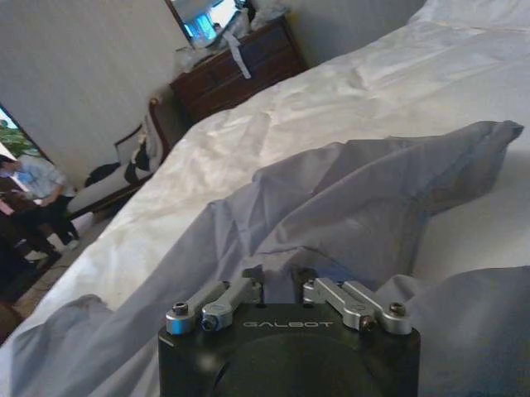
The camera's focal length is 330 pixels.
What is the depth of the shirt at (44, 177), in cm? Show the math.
Actual size ≈ 33.7 cm
Endpoints: (29, 190), (56, 169)
Apparent size = √((56 - 29)² + (190 - 169)²) = 34 px
Depth = focal length × actual size / apparent size = 330 × 33.7 / 34 = 327.1 cm
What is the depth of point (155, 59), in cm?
328.6
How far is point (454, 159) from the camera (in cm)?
28.2
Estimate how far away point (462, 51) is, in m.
0.621
